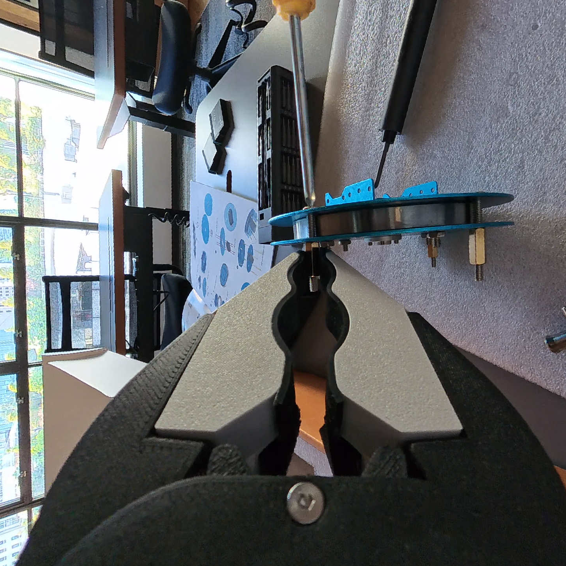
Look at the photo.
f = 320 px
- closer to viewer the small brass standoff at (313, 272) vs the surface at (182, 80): The small brass standoff at (313, 272).
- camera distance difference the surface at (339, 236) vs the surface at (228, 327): 23 mm.
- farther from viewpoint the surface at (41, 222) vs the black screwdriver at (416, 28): The surface at (41, 222).
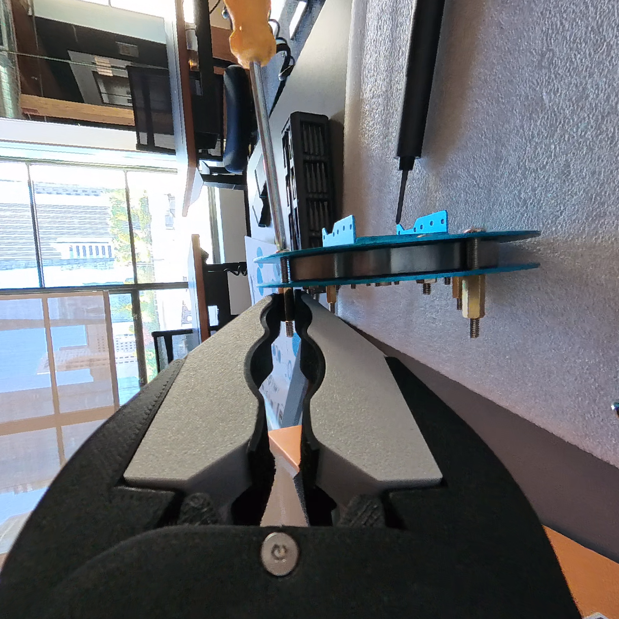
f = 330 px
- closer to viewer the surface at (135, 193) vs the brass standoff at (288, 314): The brass standoff at (288, 314).
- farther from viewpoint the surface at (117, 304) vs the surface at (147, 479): The surface at (117, 304).
